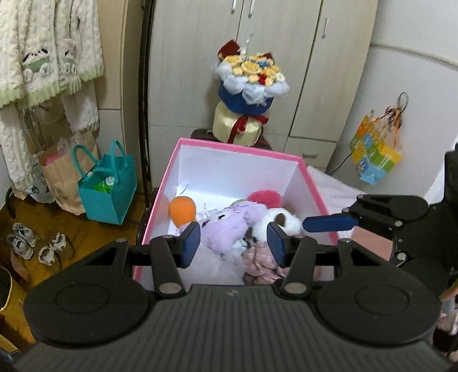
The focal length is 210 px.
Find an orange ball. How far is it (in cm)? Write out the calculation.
Pixel: (182, 210)
Edge pixels: (171, 219), (194, 202)
Size in pixels = √((194 - 171)² + (219 - 202)²) = 29 px
Physical size ≈ 4.2 cm
Distance from the camera = focal length × physical size / size in pixels = 210 × 4.2 / 29 = 30.4 cm
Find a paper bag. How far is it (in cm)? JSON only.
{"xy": [61, 177], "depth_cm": 72.0}
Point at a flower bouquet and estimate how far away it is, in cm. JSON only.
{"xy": [249, 94], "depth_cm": 63.3}
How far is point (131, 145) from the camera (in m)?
1.145
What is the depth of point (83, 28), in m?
0.552
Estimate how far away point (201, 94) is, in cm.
88.4
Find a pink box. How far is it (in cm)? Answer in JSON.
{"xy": [238, 149], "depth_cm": 33.6}
